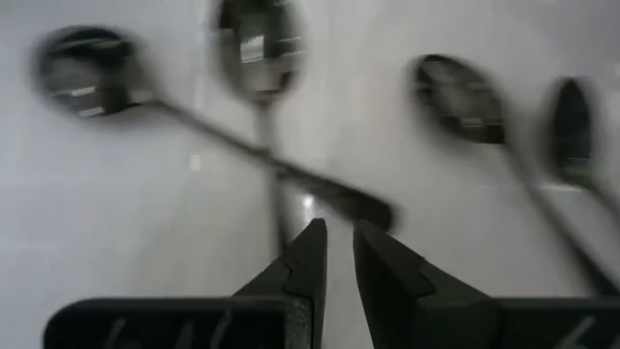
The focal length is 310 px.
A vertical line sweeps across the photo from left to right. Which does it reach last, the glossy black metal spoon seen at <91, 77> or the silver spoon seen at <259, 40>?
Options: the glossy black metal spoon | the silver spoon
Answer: the silver spoon
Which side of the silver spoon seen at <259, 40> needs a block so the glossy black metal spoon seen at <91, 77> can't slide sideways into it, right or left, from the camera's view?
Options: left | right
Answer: left
